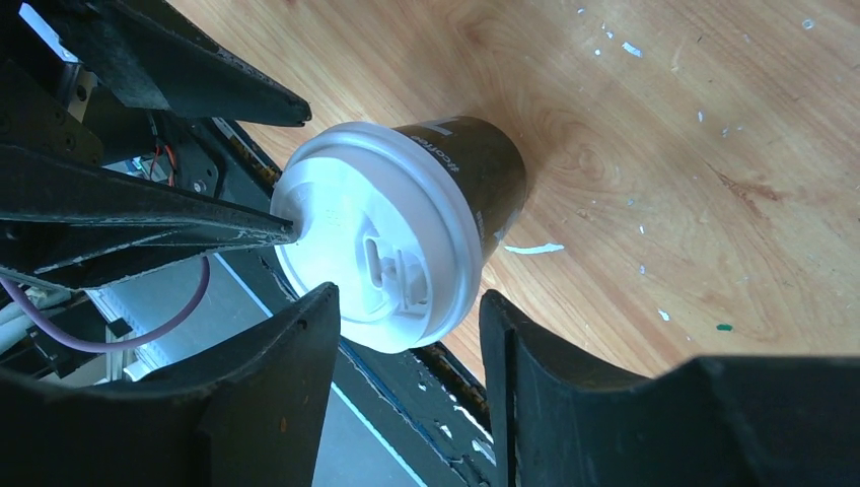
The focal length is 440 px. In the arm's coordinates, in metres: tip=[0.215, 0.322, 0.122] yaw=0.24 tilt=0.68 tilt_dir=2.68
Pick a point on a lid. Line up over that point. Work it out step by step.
Lid: pixel (374, 234)
Spot straight below the gripper: (408, 293)
Gap right in the picture ≈ -0.012 m
Gap up in the picture ≈ 0.019 m
Picture right, in the arm's axes = (cos(yaw), sin(yaw)) = (cos(0.24), sin(0.24)) = (0.971, 0.238)
Picture up, in the arm's axes = (-sin(yaw), cos(yaw)) = (-0.238, 0.971)
Move = gap right * picture right + gap up * picture up = -0.012 * (0.971, 0.238) + 0.019 * (-0.238, 0.971) = (-0.016, 0.016) m
New position = tip + move = (0.215, 0.322) + (-0.016, 0.016) = (0.199, 0.338) m
Distance to move = sqrt((-0.016)^2 + 0.016^2) = 0.023 m
Lined up before moving (within 0.02 m)? 0.023 >= 0.02, so no
